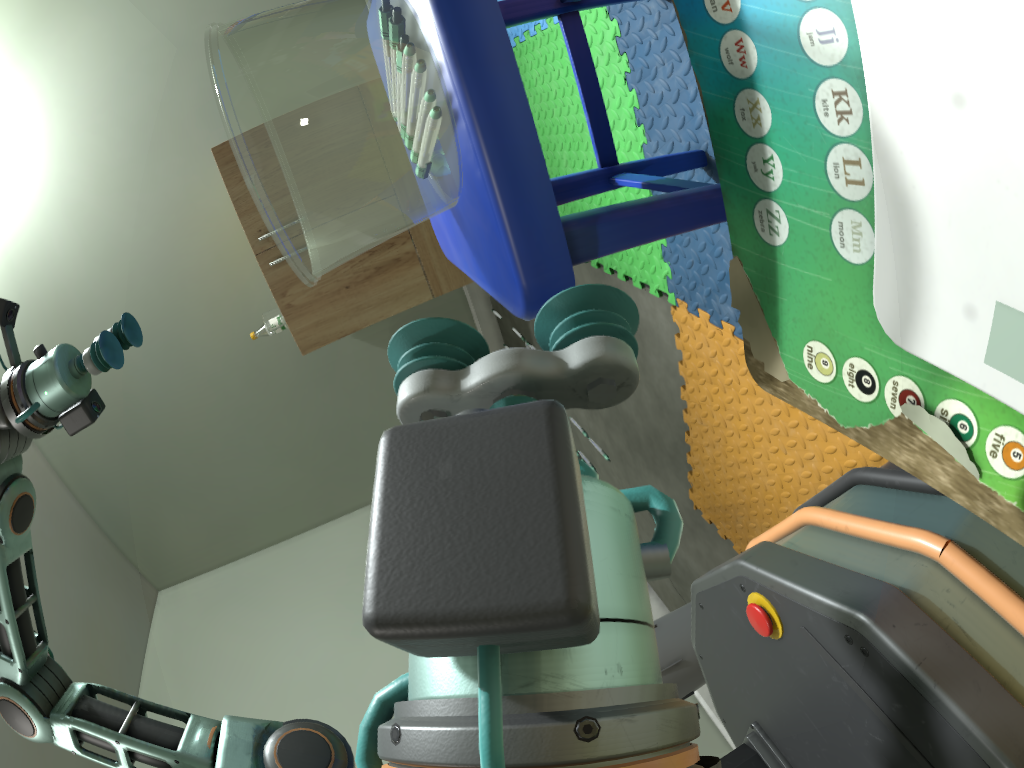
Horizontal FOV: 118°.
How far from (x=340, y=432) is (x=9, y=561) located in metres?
2.059

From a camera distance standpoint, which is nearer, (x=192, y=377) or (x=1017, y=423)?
(x=1017, y=423)

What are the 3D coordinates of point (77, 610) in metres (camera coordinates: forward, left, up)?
(1.552, 2.087, -1.088)

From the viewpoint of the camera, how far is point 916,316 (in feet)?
0.461

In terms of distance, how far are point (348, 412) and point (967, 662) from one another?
7.740ft

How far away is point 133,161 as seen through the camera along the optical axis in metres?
1.468

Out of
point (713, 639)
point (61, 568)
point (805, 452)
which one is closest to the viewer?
point (713, 639)

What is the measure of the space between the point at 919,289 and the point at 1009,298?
38 millimetres

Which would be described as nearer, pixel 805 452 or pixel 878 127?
pixel 878 127

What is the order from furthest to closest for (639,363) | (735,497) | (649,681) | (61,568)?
(61,568), (639,363), (735,497), (649,681)

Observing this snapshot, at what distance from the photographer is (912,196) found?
12.2 centimetres

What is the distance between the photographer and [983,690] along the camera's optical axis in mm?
145

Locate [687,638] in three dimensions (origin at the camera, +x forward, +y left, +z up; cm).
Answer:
(100.1, -40.9, -59.3)

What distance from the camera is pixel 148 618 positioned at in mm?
2069

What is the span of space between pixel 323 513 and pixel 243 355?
96.6cm

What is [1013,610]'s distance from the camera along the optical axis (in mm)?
168

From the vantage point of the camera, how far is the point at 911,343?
147mm

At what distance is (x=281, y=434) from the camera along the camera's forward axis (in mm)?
2204

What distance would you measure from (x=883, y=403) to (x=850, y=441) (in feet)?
1.290

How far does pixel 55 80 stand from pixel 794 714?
110.27 inches

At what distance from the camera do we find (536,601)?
0.057 metres

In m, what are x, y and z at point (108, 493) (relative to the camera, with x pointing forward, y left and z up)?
(1.964, 2.127, -0.577)

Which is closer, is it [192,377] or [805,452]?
[805,452]
